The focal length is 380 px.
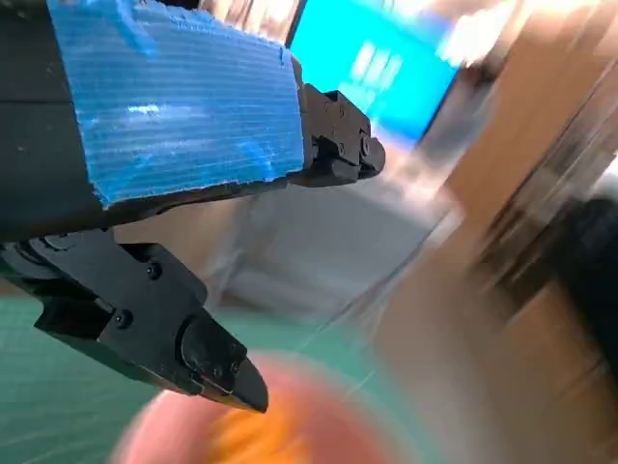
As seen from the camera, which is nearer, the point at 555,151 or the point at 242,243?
the point at 242,243

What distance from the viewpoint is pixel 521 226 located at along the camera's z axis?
114.24 inches

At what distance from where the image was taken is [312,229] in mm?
1030

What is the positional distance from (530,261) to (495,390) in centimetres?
129.1

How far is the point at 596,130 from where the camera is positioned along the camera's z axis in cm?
261.5

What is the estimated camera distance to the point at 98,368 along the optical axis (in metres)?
0.333

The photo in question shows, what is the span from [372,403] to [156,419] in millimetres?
280

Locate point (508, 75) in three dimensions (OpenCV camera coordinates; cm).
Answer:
(171.5, -135.6, 321.3)

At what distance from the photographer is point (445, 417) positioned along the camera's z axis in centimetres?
147.0

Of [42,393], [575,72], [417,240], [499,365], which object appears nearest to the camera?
[42,393]

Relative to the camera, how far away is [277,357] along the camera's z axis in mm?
435

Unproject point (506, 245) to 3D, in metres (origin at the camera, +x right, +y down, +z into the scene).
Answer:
(1.563, 0.084, 2.968)

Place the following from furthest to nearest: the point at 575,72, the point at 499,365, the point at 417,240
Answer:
the point at 575,72
the point at 499,365
the point at 417,240

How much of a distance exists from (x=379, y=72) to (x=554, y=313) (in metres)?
1.976

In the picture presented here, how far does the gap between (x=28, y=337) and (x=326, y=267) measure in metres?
0.819

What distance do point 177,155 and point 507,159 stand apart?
3515mm

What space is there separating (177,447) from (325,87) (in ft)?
3.527

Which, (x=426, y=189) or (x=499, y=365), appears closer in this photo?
(x=426, y=189)

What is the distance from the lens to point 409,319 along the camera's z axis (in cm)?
198.8

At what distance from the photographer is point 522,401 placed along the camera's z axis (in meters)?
1.780

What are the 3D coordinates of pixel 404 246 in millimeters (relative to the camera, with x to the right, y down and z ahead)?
(256, 31, 1011)

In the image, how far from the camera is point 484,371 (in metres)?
1.860

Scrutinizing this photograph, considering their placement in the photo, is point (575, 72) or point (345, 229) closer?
point (345, 229)
